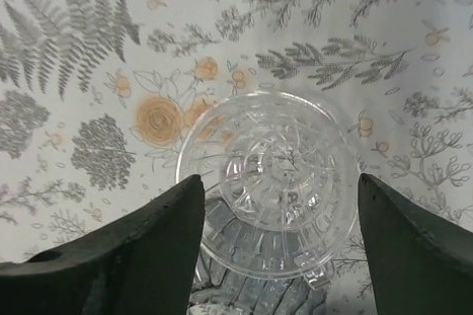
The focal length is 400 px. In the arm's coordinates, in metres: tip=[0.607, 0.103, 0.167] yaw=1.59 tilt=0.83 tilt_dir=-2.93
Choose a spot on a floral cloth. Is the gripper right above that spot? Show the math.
Floral cloth: pixel (417, 6)
Where the gripper would land: (321, 147)
Error right in the image ≈ 0.066 m
Error up in the image ≈ 0.098 m
Image right, in the arm's axes = (cos(yaw), sin(yaw)) = (cos(1.59), sin(1.59)) = (-0.019, 1.000)
Image up, in the arm's axes = (-sin(yaw), cos(yaw)) = (-1.000, -0.019)
Move = error right × image right + error up × image up = 0.066 × (-0.019, 1.000) + 0.098 × (-1.000, -0.019) = (-0.099, 0.064) m
Goal = tip + move = (0.607, 0.103) + (-0.099, 0.064) = (0.508, 0.167) m
Length of the move = √((-0.099)² + 0.064²) = 0.118 m
Lined up (within 0.02 m)? 0.118 ≥ 0.02, so no
